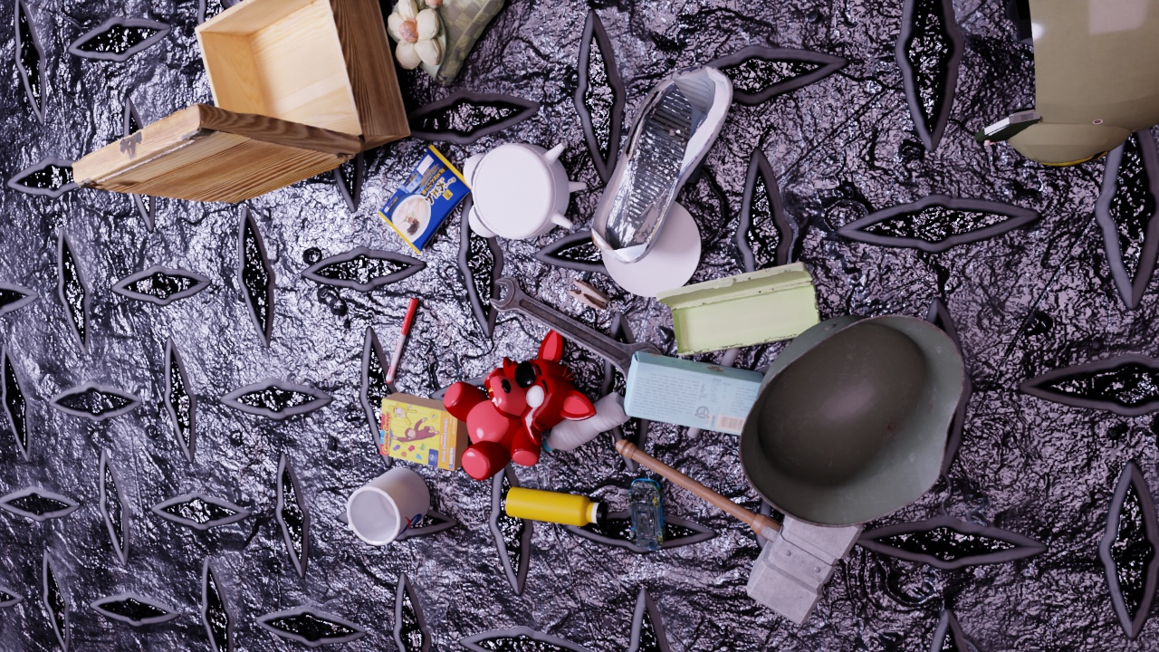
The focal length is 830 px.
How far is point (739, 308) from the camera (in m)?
0.996
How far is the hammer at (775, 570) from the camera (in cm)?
108.8
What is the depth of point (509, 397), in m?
1.087
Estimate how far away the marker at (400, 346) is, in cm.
125.3
